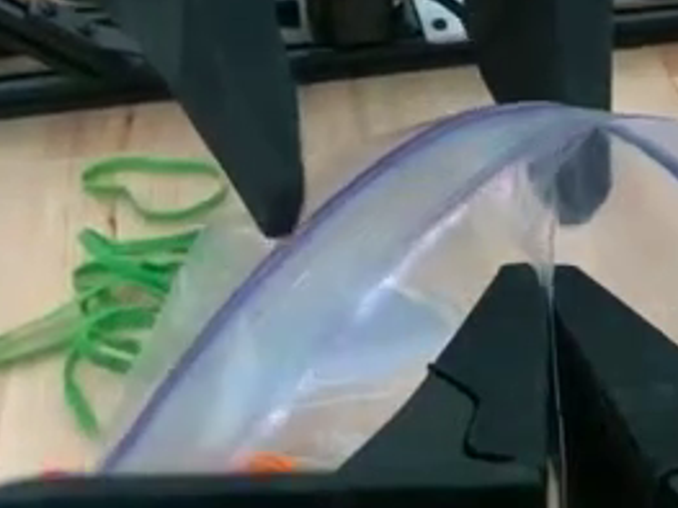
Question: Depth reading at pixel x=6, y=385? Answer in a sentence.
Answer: The depth is 14.8 inches.

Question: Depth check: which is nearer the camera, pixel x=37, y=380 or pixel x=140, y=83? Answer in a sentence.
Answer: Pixel x=37, y=380 is nearer the lens.

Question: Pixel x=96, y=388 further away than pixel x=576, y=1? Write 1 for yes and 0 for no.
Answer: 1

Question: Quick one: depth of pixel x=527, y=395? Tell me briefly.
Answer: Approximately 2.8 inches.

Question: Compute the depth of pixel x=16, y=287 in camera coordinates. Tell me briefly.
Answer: 16.0 inches or so.

